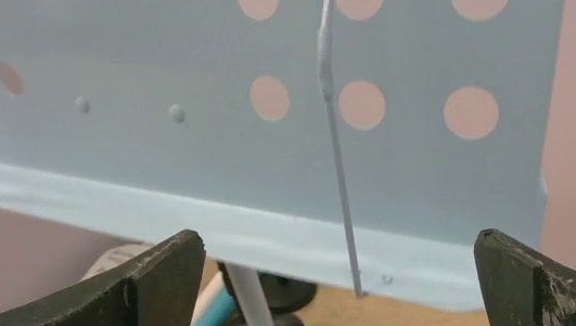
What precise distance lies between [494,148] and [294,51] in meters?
0.09

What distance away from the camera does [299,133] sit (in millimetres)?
201

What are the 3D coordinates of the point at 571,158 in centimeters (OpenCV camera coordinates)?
(38.9, -0.7, 60.6)

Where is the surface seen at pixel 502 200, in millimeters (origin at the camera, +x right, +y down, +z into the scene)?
(80, 14, 167)

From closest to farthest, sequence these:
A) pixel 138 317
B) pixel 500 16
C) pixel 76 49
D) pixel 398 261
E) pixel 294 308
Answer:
pixel 138 317 < pixel 500 16 < pixel 398 261 < pixel 76 49 < pixel 294 308

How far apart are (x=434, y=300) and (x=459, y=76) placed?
81mm

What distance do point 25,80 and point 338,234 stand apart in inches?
7.95

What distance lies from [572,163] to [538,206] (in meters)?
0.54

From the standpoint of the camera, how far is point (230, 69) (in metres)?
0.21

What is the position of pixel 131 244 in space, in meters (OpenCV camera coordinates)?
(-0.323, 0.172, 1.020)

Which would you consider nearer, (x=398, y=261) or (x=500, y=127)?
(x=500, y=127)

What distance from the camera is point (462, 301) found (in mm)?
164

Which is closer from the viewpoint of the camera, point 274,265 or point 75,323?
point 75,323

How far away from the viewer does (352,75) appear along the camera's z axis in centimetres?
17.8

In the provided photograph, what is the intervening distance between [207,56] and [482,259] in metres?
0.14

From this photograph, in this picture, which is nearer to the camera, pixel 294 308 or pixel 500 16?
pixel 500 16

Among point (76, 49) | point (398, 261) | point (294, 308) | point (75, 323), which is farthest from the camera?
point (294, 308)

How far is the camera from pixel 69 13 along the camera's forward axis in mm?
246

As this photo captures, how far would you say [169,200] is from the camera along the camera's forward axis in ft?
0.84

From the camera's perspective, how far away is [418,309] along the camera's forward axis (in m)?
0.71

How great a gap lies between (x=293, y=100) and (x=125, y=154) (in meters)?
0.12

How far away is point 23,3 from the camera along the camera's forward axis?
0.852ft

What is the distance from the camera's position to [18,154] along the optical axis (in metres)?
0.32
